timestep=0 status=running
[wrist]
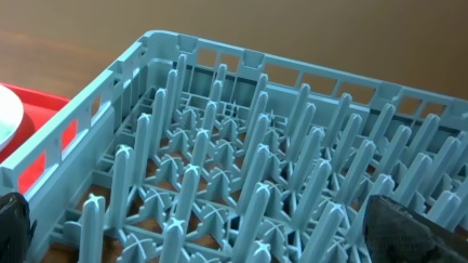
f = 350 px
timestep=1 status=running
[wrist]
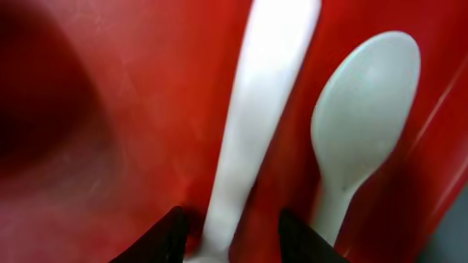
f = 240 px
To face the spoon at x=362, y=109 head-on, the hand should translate 5.0 cm right and 4.1 cm up.
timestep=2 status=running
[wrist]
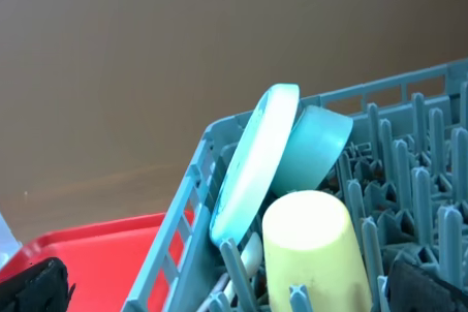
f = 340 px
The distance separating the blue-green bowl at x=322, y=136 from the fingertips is 23.9 cm.
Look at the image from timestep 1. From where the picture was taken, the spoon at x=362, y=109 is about 8.9 cm away.
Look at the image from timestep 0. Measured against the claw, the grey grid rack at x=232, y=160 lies right.
